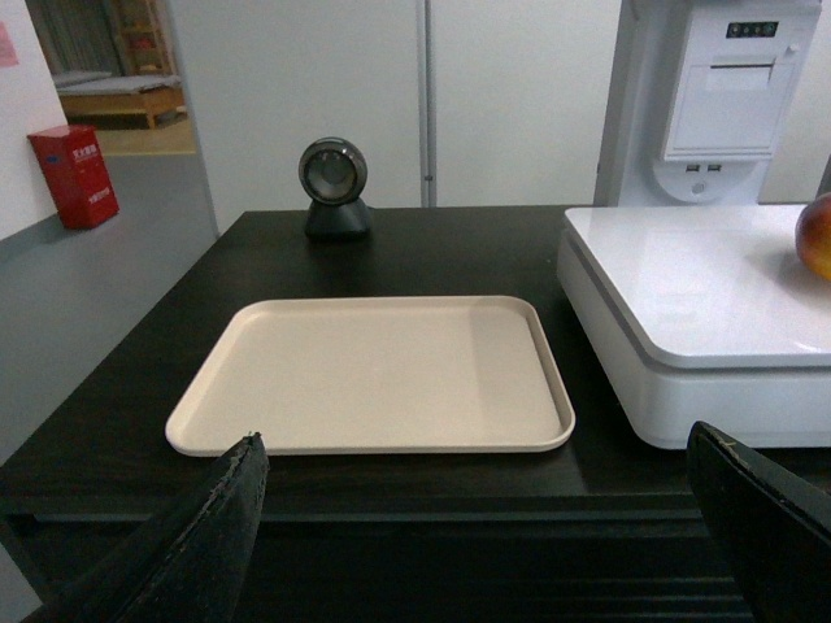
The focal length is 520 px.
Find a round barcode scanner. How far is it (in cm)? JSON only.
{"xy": [333, 165], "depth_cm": 70.3}
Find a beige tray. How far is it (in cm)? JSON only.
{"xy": [434, 373], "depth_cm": 45.6}
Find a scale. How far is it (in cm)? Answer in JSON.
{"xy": [691, 162], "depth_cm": 59.1}
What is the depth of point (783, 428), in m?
0.339
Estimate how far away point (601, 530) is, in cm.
35.1
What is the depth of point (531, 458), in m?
0.370
